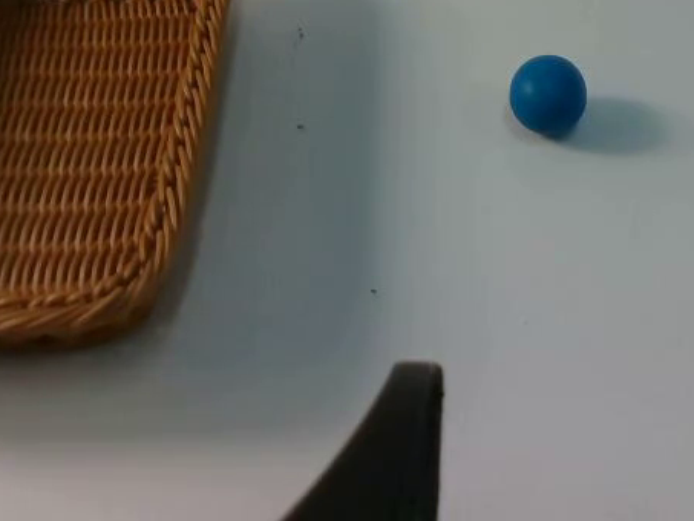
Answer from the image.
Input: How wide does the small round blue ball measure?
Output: About 1.7 inches
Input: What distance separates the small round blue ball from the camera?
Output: About 19.4 inches
